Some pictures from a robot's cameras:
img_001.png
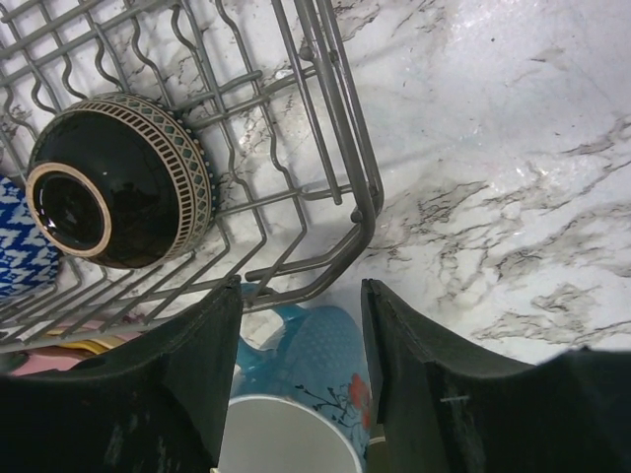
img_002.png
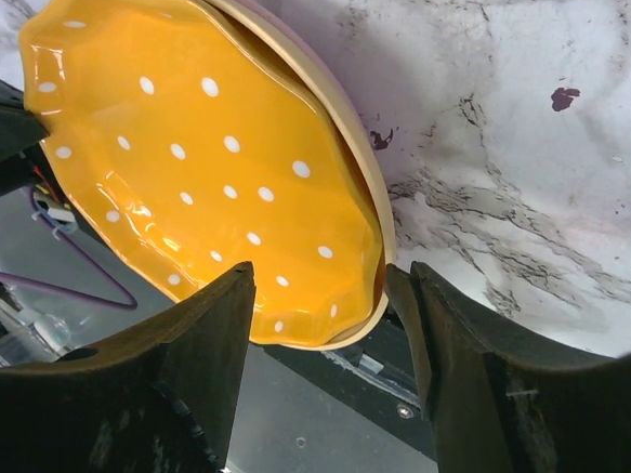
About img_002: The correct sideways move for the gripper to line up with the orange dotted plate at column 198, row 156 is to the left.
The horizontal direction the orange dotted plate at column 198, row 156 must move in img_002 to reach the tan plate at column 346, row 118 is right.
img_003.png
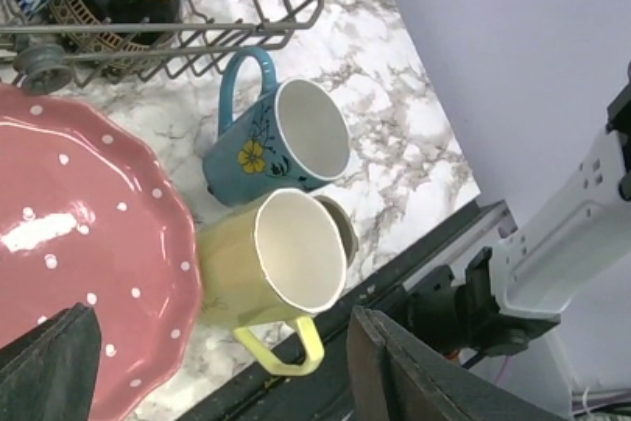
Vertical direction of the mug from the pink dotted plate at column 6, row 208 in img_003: up
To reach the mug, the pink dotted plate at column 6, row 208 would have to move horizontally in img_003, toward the right.
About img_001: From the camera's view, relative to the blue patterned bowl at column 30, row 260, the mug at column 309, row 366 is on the right.
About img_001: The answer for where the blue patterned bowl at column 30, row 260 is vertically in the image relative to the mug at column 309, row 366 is up.
